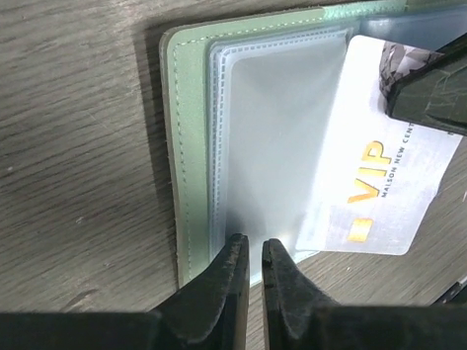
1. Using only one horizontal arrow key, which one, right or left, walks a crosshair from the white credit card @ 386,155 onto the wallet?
Left
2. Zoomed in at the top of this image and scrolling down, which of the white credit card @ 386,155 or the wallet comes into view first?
The wallet
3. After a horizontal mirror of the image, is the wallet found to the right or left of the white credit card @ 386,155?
Right
